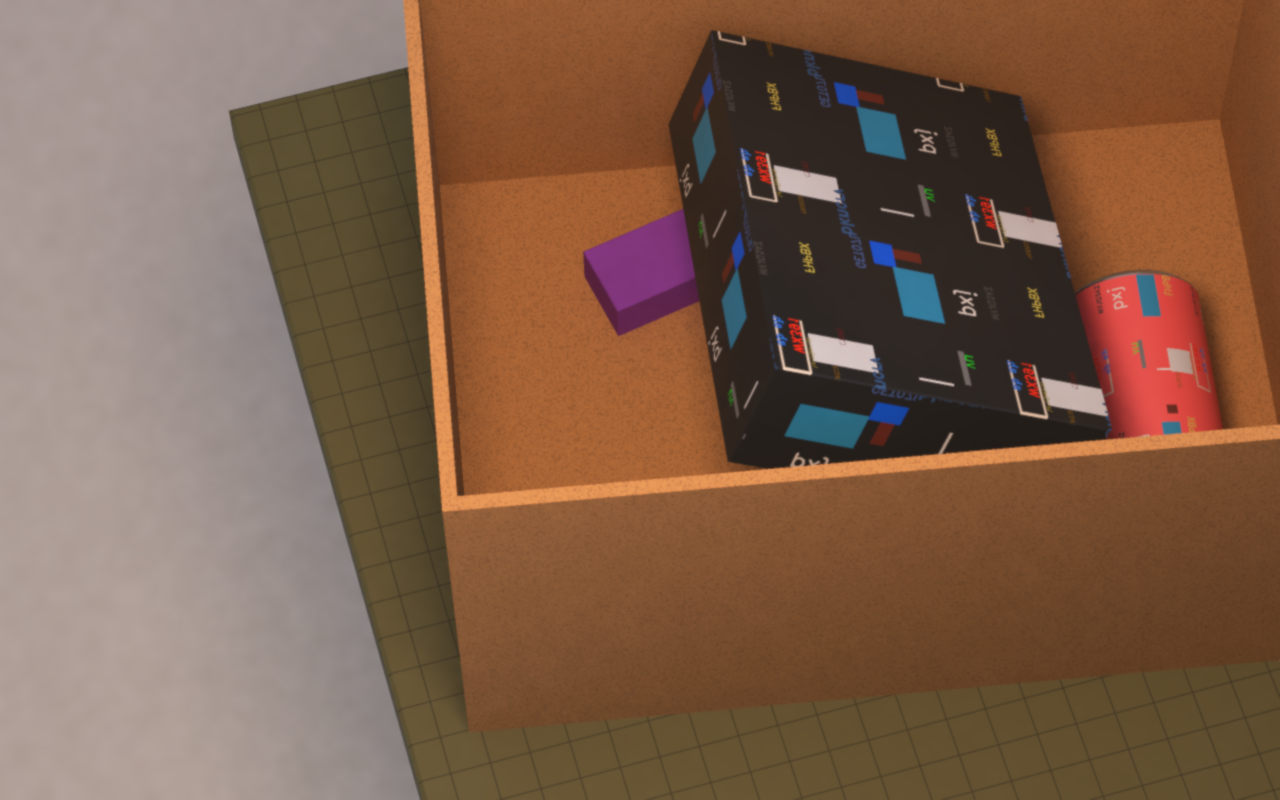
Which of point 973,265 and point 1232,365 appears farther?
point 1232,365

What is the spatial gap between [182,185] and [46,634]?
0.366 meters

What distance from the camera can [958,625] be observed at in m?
1.821

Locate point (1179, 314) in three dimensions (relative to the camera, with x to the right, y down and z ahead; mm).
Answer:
(251, -40, 1901)

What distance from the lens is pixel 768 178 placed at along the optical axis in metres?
1.821

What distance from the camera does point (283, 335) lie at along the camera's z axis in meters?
2.891

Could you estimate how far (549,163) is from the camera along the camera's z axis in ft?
6.574

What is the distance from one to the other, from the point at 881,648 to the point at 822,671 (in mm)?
32

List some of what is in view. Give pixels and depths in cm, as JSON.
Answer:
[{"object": "box", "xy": [874, 262], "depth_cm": 180.3}]

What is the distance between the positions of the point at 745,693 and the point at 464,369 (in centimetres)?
22.2

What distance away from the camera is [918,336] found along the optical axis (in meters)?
1.776

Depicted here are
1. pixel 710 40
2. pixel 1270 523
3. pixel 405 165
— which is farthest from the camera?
pixel 405 165

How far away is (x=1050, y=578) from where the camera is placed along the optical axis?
178.8cm

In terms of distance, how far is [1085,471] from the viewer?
1702 mm

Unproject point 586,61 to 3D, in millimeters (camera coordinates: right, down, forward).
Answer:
(-25, -160, 1928)

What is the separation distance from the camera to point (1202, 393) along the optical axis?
74.20 inches

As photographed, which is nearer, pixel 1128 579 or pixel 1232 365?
pixel 1128 579

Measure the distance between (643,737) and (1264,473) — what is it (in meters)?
0.326
